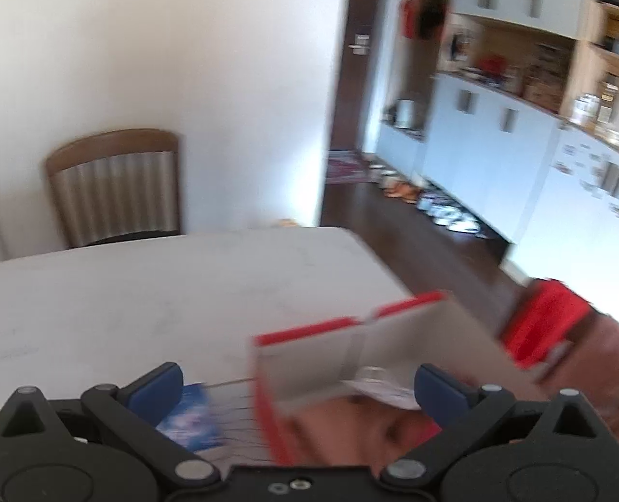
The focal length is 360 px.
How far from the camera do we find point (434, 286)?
1745mm

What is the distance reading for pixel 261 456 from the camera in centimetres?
29.4

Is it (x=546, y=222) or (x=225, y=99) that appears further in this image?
(x=546, y=222)

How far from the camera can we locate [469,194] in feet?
7.05

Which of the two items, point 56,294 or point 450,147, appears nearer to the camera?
point 56,294

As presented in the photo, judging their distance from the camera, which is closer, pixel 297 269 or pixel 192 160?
pixel 297 269

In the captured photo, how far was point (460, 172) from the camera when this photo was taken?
2.19 meters

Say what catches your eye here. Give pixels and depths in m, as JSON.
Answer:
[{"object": "box", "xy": [309, 354], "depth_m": 0.317}]

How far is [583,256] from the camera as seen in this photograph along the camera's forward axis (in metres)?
1.43

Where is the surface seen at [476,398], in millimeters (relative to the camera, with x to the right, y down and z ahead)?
(49, 42, 90)

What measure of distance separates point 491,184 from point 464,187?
24.0cm

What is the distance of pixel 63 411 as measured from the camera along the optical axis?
0.238 feet

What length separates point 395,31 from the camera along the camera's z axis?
2.46 m

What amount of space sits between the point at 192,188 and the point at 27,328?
0.90 meters

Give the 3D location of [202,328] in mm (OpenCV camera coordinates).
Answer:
(-130, 94, 417)

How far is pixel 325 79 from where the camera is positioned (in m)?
1.16

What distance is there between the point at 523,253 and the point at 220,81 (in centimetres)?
177.3

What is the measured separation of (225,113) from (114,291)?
830mm
